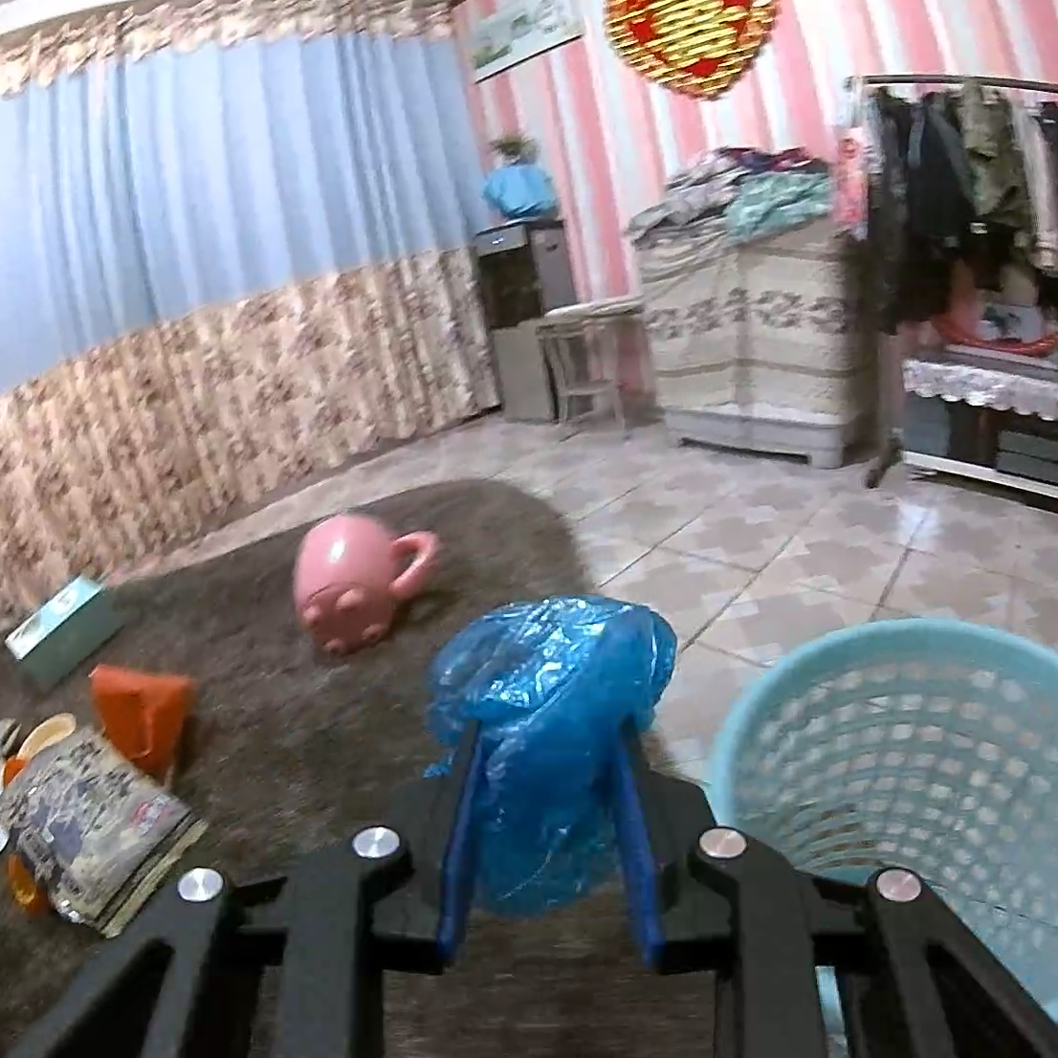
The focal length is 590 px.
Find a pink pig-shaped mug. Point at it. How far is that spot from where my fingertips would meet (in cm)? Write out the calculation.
Where the fingertips would meet: pixel (552, 740), depth ≈ 12.9 cm
Pink pig-shaped mug: pixel (353, 587), depth ≈ 35.7 cm
Ahead = object depth - fingertip depth = 35.7 - 12.9 = 22.8 cm
Right of the fingertips ≈ -12.3 cm
Down from the fingertips ≈ -3.0 cm
Distance = sqrt(ahead^2 + right^2 + down^2) = sqrt(22.8^2 + (-12.3)^2 + (-3.0)^2) = 26.1 cm
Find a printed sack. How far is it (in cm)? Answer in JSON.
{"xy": [85, 831], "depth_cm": 21.7}
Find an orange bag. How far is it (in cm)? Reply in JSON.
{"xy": [138, 721], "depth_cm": 28.1}
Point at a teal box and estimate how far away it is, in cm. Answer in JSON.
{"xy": [66, 630], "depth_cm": 40.4}
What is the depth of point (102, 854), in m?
0.21
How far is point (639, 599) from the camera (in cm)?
133.9
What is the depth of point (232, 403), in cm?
229.2
